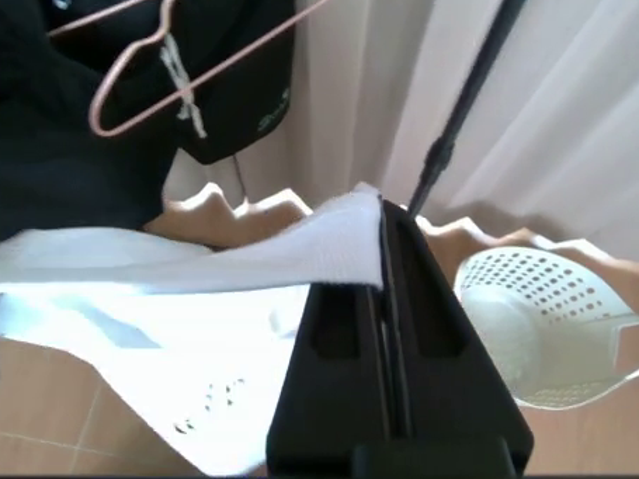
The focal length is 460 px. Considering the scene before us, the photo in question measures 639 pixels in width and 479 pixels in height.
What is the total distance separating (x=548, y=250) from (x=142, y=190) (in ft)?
4.13

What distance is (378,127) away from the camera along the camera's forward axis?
3.469 feet

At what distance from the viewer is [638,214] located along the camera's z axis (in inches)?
46.58

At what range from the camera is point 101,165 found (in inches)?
24.73

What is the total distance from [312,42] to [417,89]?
22.5cm

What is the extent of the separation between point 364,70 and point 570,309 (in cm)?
84.2

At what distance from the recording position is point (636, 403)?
4.181 ft

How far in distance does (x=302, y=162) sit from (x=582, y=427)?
107.1 centimetres

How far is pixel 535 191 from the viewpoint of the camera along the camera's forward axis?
119.1 cm

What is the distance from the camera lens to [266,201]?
1483mm

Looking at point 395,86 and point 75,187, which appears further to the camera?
point 395,86

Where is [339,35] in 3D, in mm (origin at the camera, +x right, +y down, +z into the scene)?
(38, -380, 843)

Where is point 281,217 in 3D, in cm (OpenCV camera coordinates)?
(-12.1, -7.3, 148.4)

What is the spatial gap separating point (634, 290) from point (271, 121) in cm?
130.6

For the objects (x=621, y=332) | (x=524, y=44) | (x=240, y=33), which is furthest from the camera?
(x=621, y=332)

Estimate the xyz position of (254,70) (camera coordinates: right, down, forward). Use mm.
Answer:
(-96, -253, 685)

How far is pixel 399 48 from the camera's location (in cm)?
82.8

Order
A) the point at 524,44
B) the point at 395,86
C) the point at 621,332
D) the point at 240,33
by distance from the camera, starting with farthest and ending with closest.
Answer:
1. the point at 621,332
2. the point at 395,86
3. the point at 524,44
4. the point at 240,33

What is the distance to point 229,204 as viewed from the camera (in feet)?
4.71

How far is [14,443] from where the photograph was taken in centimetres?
119.9

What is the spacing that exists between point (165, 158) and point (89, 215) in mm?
144

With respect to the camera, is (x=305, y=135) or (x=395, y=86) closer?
(x=395, y=86)

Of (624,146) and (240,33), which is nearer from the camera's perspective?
(240,33)
